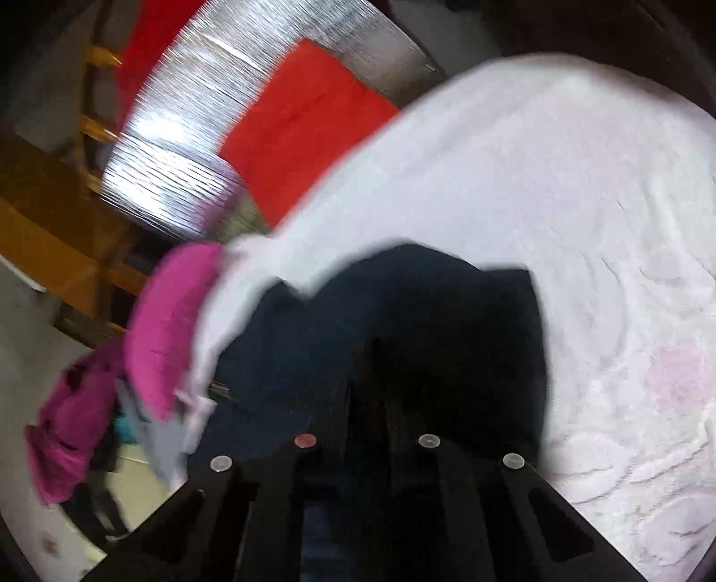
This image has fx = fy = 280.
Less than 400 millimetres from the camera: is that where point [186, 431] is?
nope
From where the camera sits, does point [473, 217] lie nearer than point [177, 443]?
yep
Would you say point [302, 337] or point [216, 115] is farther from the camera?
point [216, 115]
